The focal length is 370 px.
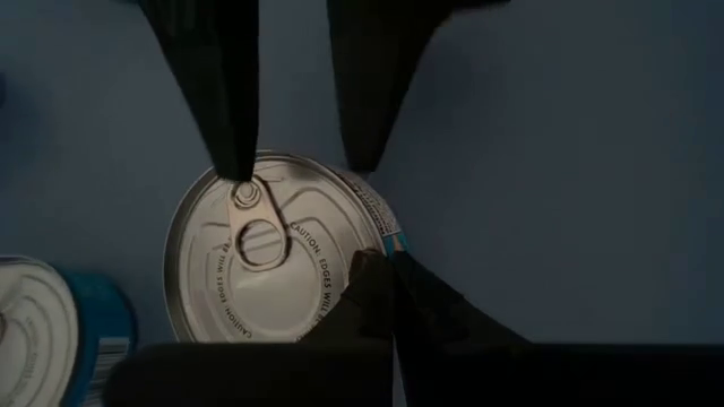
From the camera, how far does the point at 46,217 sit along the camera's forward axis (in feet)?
0.649

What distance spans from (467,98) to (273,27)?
0.412ft

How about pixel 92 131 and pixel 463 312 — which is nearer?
pixel 463 312

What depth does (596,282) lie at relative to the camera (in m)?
0.153

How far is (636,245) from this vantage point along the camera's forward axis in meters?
0.155

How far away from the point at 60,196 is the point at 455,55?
9.10 inches

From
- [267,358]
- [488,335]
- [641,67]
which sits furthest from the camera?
[641,67]

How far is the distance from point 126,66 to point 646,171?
0.294m

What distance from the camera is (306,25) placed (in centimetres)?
21.9

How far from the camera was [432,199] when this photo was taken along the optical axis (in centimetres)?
17.4

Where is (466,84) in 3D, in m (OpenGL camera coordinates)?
(0.054, 0.064, -0.192)

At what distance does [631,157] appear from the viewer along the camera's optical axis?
0.168 meters

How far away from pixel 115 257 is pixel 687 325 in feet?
0.847

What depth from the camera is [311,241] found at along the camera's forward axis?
11.6cm

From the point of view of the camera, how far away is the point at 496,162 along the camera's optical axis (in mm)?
176

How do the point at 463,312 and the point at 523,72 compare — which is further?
the point at 523,72

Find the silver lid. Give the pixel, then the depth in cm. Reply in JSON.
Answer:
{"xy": [266, 254], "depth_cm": 12.0}

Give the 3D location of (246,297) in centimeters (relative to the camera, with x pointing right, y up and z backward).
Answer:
(-3.9, -3.0, -12.2)
